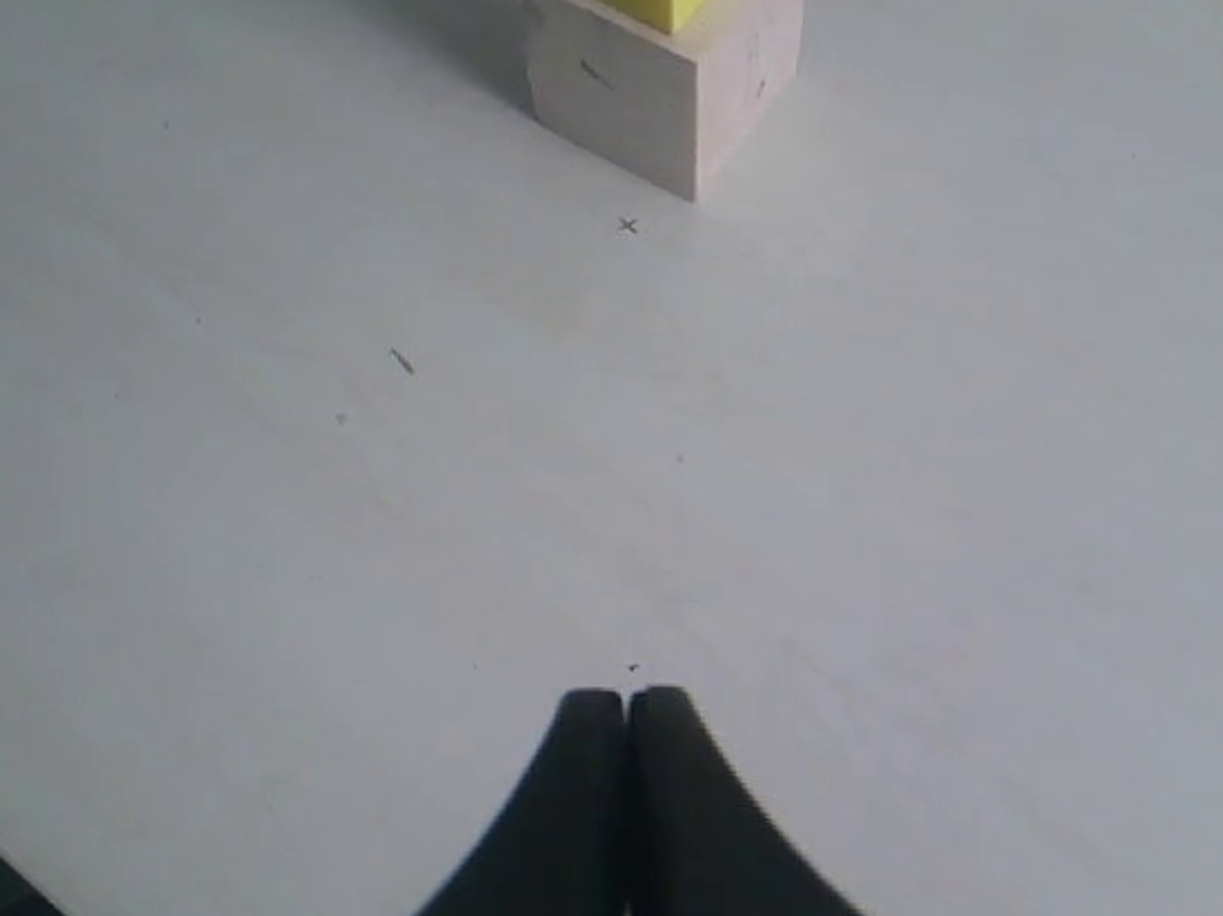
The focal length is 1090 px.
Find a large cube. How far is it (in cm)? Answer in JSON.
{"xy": [661, 83], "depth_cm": 39.8}
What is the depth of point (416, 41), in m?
0.49
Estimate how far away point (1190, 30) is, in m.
0.46
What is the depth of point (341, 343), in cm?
43.6
